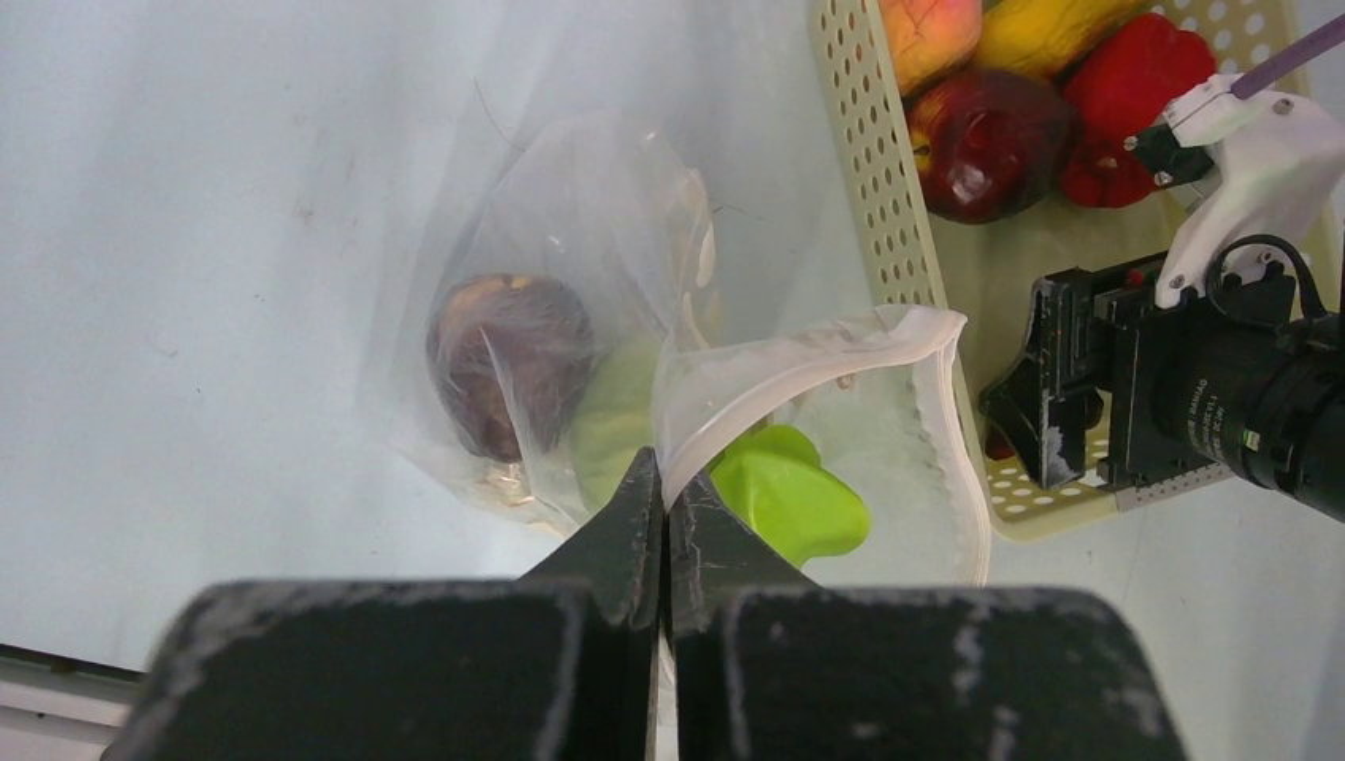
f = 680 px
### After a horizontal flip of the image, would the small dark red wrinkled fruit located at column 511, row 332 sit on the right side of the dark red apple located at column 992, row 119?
yes

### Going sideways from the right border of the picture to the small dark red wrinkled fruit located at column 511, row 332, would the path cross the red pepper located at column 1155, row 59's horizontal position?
yes

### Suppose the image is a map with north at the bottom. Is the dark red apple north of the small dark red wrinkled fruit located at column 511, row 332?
no

